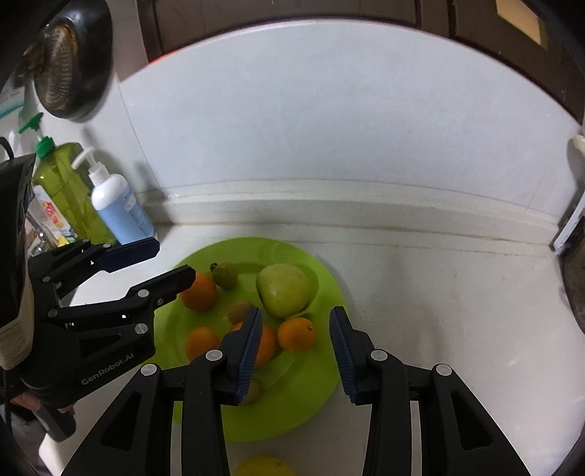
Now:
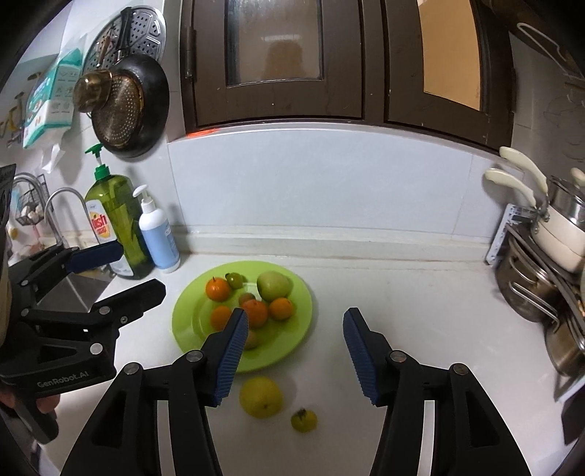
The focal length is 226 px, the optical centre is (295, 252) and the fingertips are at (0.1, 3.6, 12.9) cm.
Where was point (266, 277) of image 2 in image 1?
[270, 281]
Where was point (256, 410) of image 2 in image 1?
out of view
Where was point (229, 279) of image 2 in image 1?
[218, 275]
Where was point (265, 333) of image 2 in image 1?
[273, 373]
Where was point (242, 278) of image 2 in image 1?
[238, 269]
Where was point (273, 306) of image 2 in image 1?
[284, 331]
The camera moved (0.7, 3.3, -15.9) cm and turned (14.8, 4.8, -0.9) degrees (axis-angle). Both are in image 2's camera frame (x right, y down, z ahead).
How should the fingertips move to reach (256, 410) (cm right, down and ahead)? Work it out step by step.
In image 1: out of view, so can't triangulate
Depth ≈ 19.1 cm
Right of the camera ≈ -4.0 cm
Down from the camera ≈ 16.5 cm
From the fingertips = (right, down, depth) − fingertips = (-4.0, 16.5, 19.1) − (0.1, 3.6, 12.9) = (-4.1, 12.9, 6.2) cm
Between the fingers? no
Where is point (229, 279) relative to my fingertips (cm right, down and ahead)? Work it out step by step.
In image 1: (218, 275)
Lens distortion: small
With the camera's turn undone = (218, 275) rotated by (-14.8, -4.8, 0.9) degrees = (189, 337)
Shift in y = 337 − 279 = 58 px
Pixels from centre = 337 − 252 = 85 px
Depth = (focal length × move down − pixels from centre × move ahead) / shift = (226 × 3.3 − 85 × (-15.9)) / 58 = (745.8 − (-1351.5)) / 58 = 2097.3 / 58 = 36.2 cm
Right of the camera ≈ -11.0 cm
Down from the camera ≈ 4.6 cm
From the fingertips = (right, down, depth) − fingertips = (-11.0, 4.6, 36.2) − (0.1, 3.6, 12.9) = (-11.1, 1.0, 23.3) cm
Between the fingers? no
